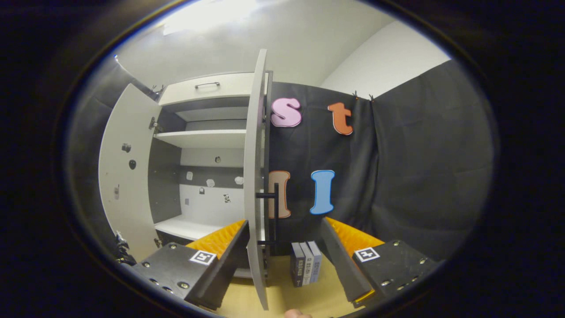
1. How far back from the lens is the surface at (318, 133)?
around 33 inches
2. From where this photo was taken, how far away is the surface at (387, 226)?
around 25 inches
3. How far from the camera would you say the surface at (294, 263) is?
around 17 inches
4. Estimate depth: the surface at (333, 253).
around 4 inches
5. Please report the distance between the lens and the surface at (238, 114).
around 25 inches
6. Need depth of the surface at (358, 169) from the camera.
around 32 inches
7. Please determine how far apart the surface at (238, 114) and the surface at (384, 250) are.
around 29 inches
